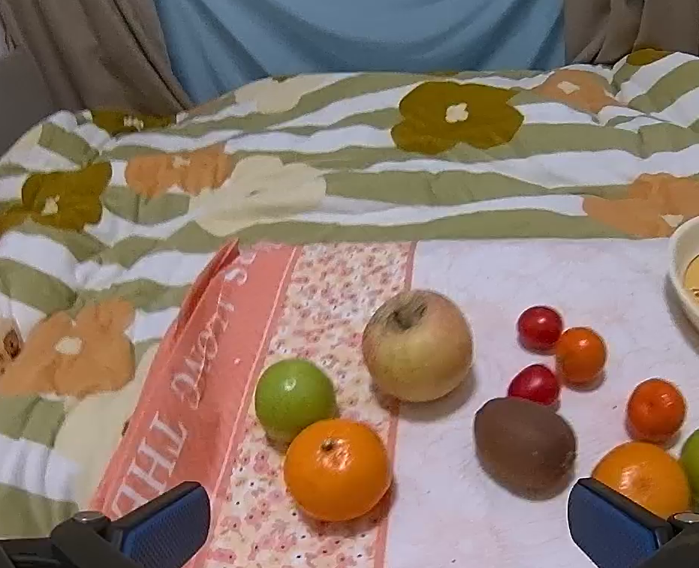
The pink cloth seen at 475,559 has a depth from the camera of 27.3cm.
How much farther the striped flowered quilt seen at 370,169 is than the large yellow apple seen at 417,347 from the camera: 67.5cm.
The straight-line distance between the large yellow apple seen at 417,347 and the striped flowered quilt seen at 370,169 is 71.8cm.
